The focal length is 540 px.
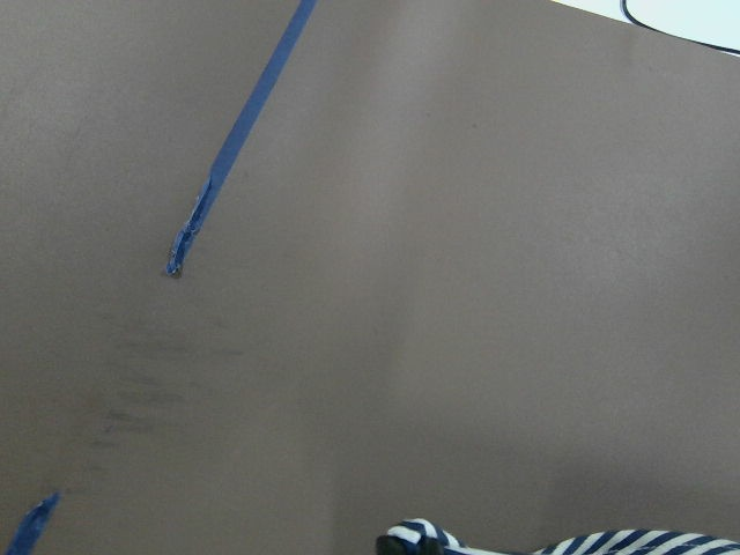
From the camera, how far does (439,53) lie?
12.95 inches

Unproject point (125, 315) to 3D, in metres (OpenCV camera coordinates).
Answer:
(-0.115, 0.016, 0.253)

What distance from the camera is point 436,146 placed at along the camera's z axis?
302mm

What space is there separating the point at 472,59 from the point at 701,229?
164mm

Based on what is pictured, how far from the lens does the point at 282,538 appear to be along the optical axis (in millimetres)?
221

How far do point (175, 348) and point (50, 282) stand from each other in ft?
0.23

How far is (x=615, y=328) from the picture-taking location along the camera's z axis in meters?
0.27

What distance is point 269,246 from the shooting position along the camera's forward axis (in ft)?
0.89

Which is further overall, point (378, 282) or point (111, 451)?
point (378, 282)

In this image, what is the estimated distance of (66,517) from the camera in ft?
0.72

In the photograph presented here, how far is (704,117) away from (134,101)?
13.16 inches

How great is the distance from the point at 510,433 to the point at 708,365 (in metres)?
0.11

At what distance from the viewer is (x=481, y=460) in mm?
239

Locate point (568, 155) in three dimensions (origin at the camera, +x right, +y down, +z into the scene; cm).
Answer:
(11.2, -7.1, 30.6)

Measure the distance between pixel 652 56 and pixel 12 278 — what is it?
387mm

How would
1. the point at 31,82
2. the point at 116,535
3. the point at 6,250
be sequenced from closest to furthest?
the point at 116,535
the point at 6,250
the point at 31,82

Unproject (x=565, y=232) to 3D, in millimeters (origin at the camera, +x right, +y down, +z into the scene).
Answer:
(104, -25, 286)

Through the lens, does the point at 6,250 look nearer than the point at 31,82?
Yes

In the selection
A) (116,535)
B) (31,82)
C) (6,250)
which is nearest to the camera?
(116,535)

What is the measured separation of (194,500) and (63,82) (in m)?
0.24

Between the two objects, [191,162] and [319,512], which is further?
[191,162]

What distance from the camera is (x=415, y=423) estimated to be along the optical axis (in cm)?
24.3

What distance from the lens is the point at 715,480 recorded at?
0.24 meters
